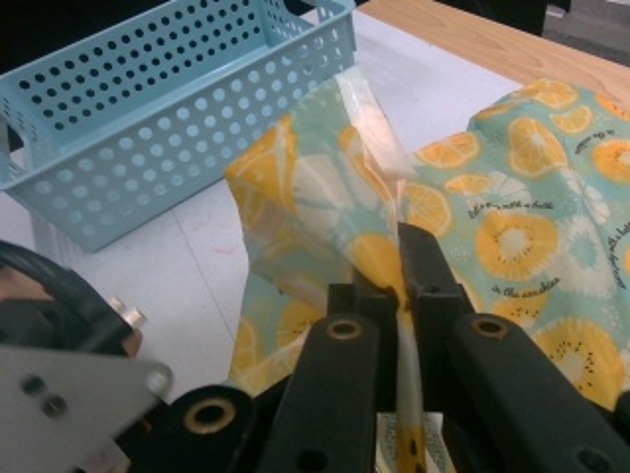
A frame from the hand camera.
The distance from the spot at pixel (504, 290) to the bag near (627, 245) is 7.9 centimeters.
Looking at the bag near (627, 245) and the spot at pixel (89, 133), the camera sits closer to the bag near (627, 245).
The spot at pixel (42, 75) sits 43.6 centimeters from the camera.
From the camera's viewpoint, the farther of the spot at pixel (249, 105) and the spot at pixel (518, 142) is the spot at pixel (249, 105).
